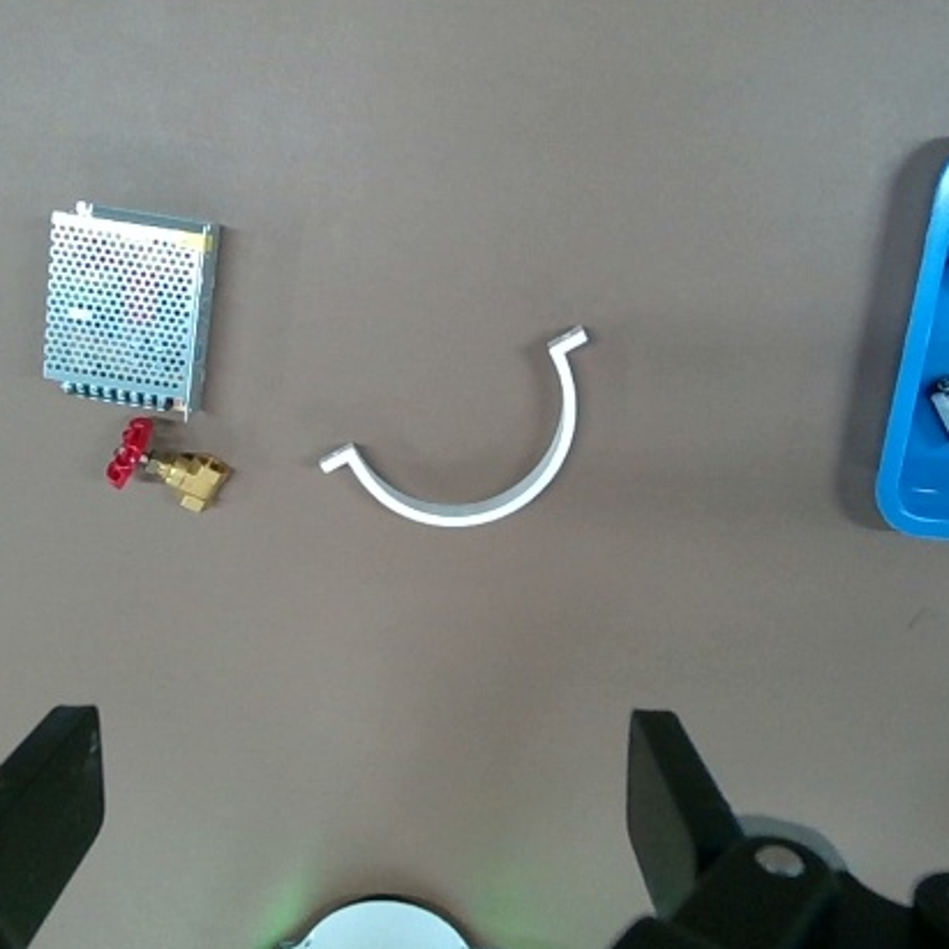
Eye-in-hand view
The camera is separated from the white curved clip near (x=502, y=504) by 0.613 metres.
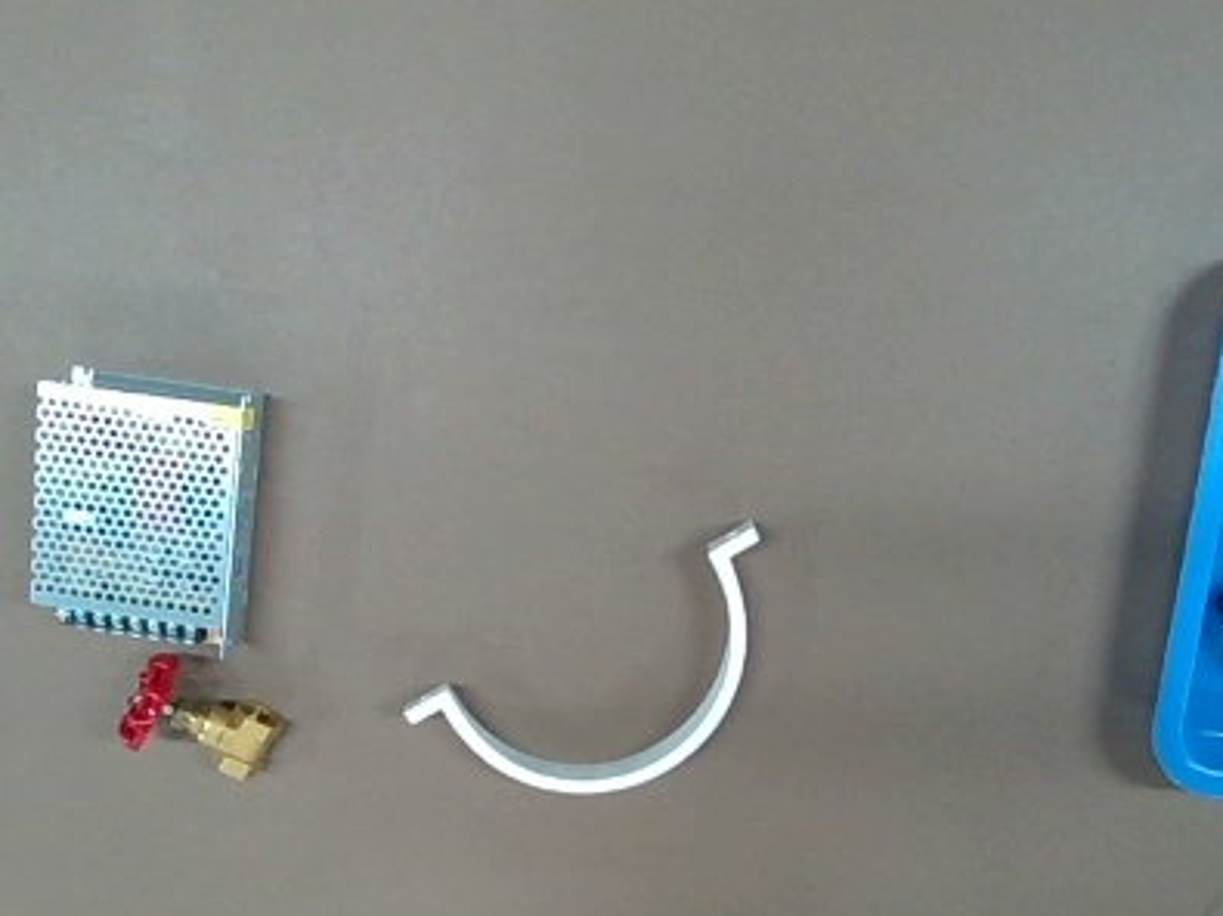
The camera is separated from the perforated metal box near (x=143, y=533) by 0.580 metres.
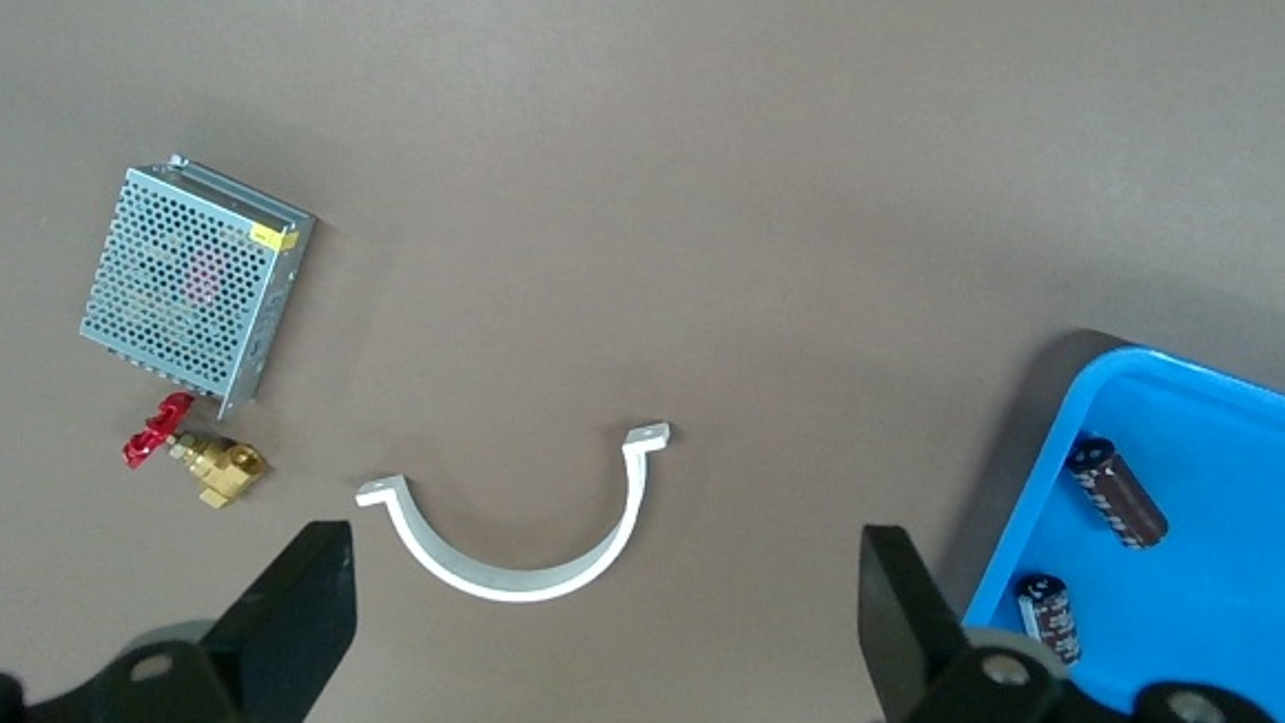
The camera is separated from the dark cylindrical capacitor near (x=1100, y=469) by 0.488 metres.
